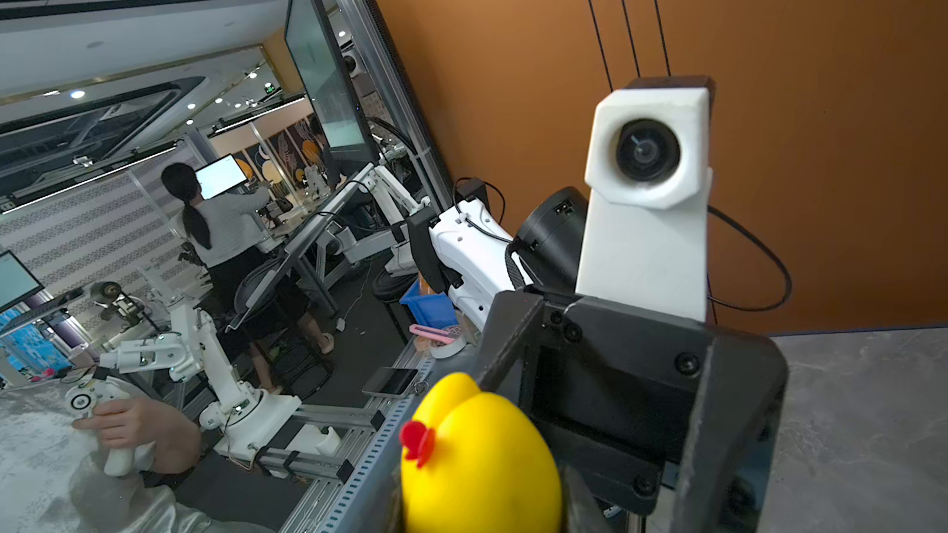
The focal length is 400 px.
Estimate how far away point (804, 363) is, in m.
0.545
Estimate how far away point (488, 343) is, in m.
0.139
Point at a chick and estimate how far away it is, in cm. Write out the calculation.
Location: (479, 490)
Opposite edges: (402, 501), (562, 500)
Span in pixels = √((562 − 402)² + (501 − 500)²) = 160 px
Physical span ≈ 3.3 cm
Distance = focal length × physical span ÷ span in pixels = 400 × 3.3 ÷ 160 = 8.2 cm
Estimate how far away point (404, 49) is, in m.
0.635
